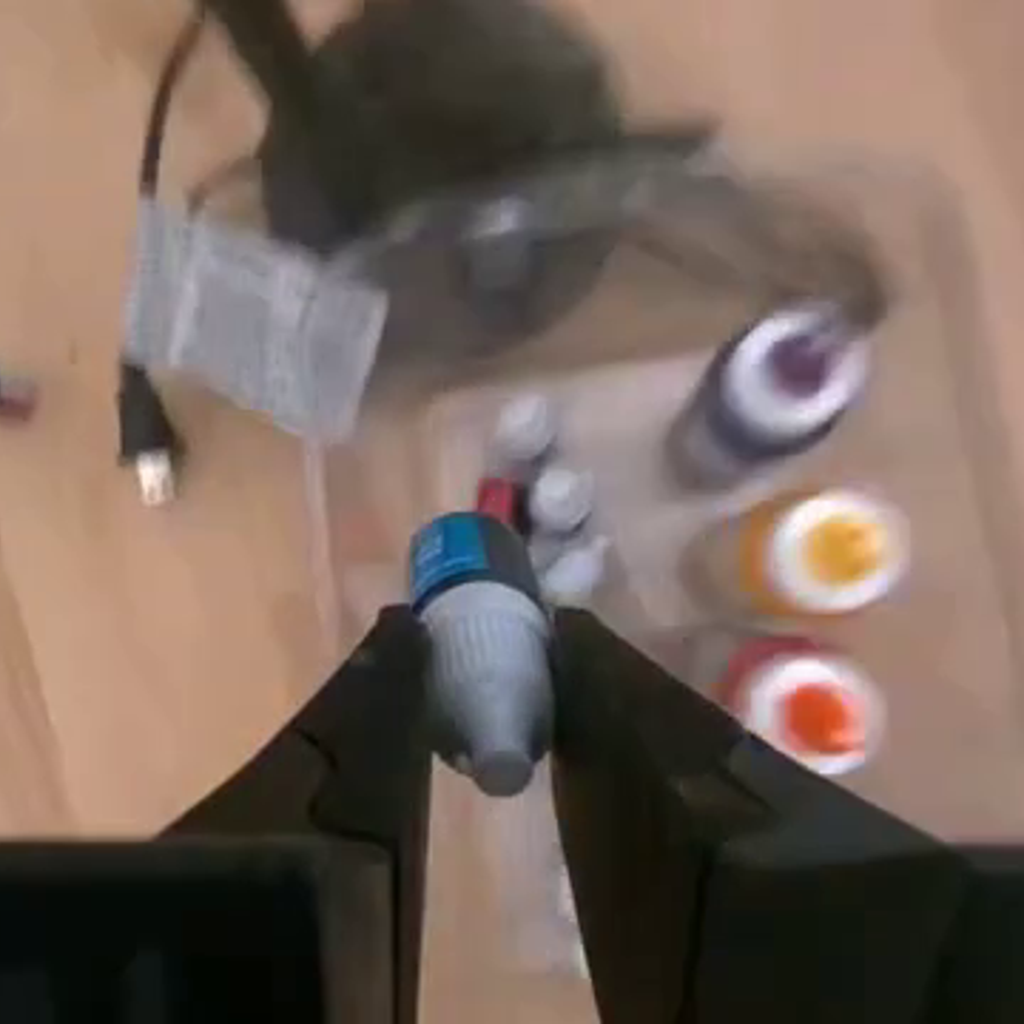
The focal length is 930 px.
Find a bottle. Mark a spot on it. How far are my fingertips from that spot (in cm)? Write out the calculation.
Where the fingertips would meet: pixel (492, 668), depth ≈ 10.9 cm
Bottle: pixel (780, 388), depth ≈ 21.2 cm
Forward = object depth - fingertip depth = 21.2 - 10.9 = 10.3 cm
Right of the fingertips ≈ 7.7 cm
Down from the fingertips ≈ -4.7 cm
Total distance = sqrt(forward^2 + right^2 + down^2) = sqrt(10.3^2 + 7.7^2 + (-4.7)^2) = 13.7 cm
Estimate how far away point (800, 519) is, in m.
0.210
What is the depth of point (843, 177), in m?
0.310
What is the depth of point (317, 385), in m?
0.311
